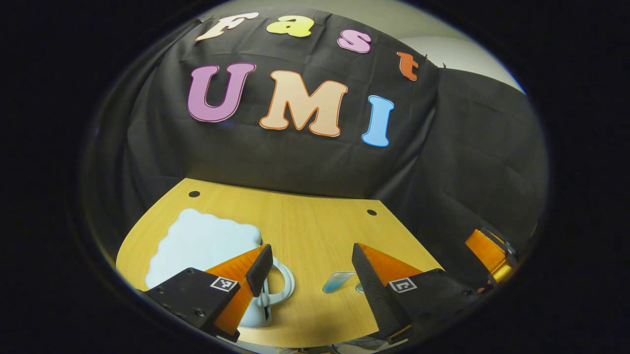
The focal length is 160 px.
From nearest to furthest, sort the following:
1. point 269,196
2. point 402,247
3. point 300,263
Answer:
point 300,263 < point 402,247 < point 269,196

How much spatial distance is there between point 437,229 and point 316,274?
71.1 cm

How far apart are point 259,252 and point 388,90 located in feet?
2.983

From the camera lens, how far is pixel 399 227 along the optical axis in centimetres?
70.3

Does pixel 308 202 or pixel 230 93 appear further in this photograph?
pixel 308 202

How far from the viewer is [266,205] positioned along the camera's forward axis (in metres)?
0.668

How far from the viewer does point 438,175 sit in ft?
2.259

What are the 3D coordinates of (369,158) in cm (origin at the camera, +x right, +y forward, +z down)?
(29.0, 77.6, -12.4)

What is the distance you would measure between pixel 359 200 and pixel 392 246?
1.291ft

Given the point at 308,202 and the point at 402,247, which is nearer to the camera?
the point at 402,247

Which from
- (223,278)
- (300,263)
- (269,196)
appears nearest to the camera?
(223,278)

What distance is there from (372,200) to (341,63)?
905 millimetres

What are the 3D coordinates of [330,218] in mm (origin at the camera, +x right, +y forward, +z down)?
(76, 686, 199)

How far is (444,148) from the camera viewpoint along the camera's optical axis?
2.101 feet

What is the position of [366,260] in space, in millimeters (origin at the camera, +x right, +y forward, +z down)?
(43, 108, 76)

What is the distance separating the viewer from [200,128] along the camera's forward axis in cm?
55.4

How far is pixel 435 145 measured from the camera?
2.329ft

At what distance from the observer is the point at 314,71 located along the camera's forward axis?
1.838ft

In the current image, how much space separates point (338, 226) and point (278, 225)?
253mm

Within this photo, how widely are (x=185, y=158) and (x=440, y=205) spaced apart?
137.5 cm

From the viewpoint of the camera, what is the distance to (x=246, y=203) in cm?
64.4

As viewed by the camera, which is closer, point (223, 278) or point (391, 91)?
point (223, 278)

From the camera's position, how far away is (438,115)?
2.179 ft
